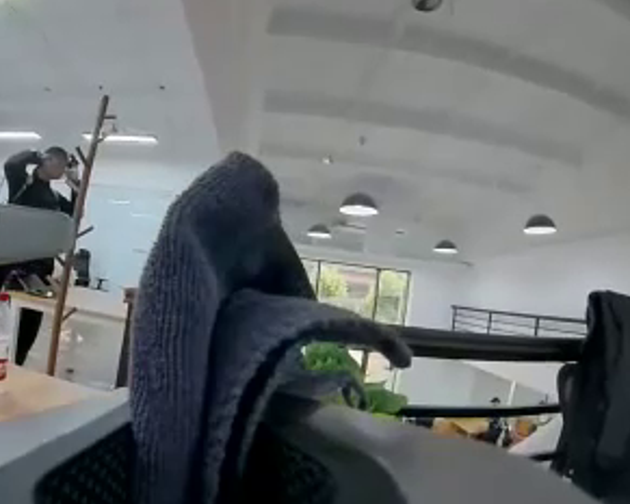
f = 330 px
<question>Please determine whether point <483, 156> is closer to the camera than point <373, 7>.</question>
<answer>no</answer>
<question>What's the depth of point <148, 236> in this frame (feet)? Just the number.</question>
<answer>15.9</answer>
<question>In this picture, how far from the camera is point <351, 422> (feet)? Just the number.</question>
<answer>0.3</answer>
